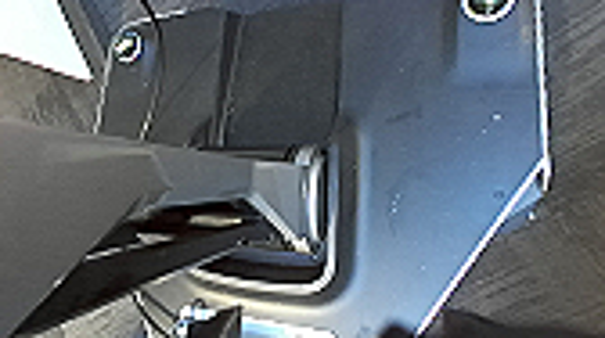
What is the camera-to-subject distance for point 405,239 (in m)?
0.359

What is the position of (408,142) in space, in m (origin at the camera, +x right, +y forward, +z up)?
(0.139, 0.380, 0.036)

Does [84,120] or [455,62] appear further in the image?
[84,120]

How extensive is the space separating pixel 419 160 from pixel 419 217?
6.8 cm

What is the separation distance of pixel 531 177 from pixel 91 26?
113.6 cm

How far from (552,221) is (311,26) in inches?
21.53

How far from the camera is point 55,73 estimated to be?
1032 mm

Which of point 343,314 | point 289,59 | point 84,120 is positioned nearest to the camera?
point 343,314

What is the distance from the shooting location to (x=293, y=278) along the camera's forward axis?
39.1cm

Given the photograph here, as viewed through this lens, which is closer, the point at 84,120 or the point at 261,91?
the point at 261,91

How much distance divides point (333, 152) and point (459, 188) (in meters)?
0.150

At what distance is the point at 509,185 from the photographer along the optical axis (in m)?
0.341

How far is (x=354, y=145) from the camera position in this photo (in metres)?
0.397

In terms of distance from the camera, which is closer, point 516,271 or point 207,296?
point 207,296

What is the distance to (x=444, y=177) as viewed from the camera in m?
0.361

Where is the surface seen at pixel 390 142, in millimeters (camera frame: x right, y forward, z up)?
(119, 387, 37)

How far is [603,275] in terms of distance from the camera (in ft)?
1.759

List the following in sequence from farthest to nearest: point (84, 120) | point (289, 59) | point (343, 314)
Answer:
point (84, 120)
point (289, 59)
point (343, 314)

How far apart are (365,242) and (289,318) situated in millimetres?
133

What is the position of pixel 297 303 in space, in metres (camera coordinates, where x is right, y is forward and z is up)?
(0.004, 0.386, -0.163)

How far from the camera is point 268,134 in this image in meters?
0.472

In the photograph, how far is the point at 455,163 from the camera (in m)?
0.360

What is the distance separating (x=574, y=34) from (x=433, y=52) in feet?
1.324
